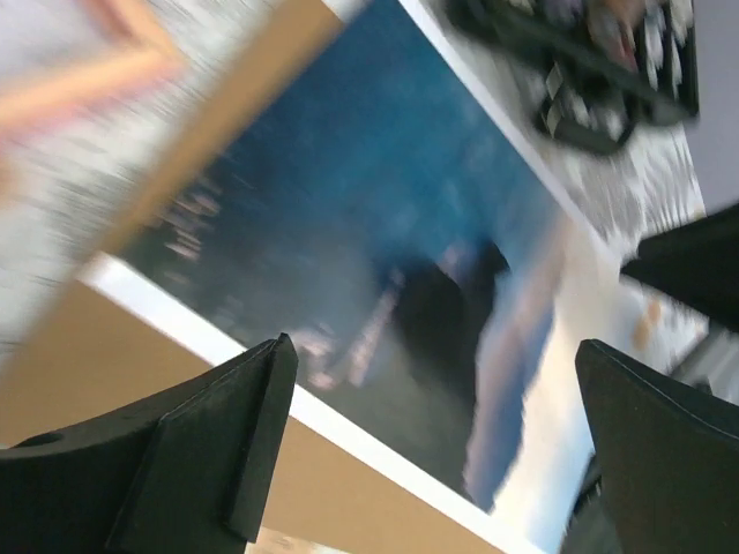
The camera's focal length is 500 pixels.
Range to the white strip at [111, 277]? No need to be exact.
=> About 0.24 m.
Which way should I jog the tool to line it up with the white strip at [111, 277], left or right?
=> Left.
